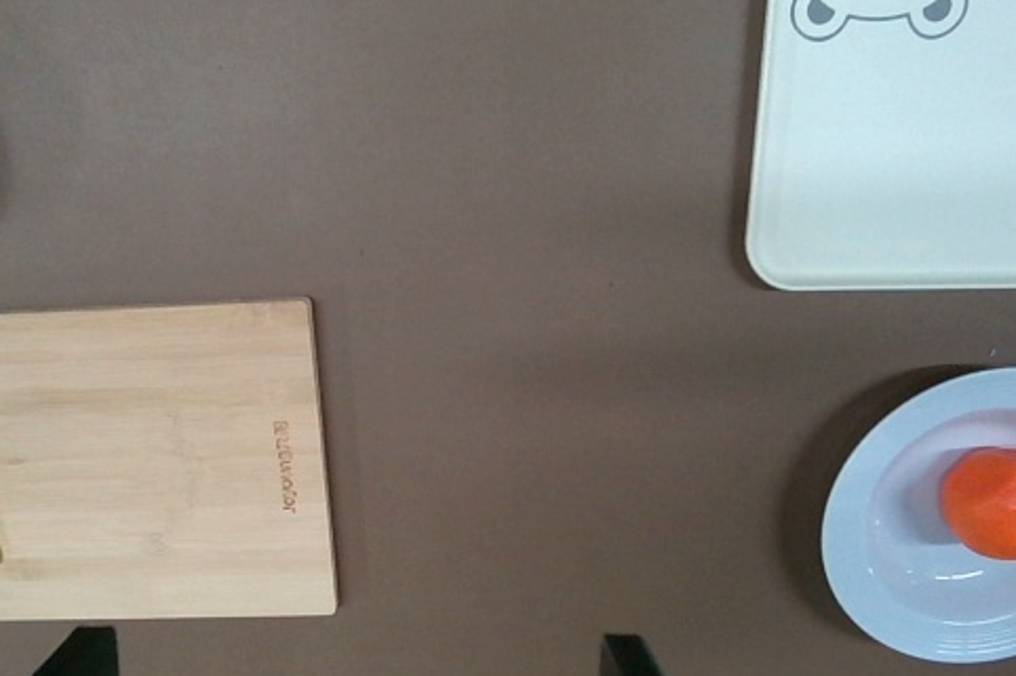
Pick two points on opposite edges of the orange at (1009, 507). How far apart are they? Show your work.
Real span: about 7.1 cm
Edge pixels: (1009, 449), (1009, 559)
Span in pixels = 559 - 449 = 110 px
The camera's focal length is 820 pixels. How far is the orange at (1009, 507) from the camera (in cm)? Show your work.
Depth = focal length * real span / span in pixels = 820 * 7.1 / 110 = 52.9 cm
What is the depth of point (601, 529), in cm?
59.7
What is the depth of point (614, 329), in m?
0.556
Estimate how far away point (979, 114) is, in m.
0.508
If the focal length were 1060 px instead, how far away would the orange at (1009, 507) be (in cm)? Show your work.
Depth = focal length * real span / span in pixels = 1060 * 7.1 / 110 = 68.4 cm
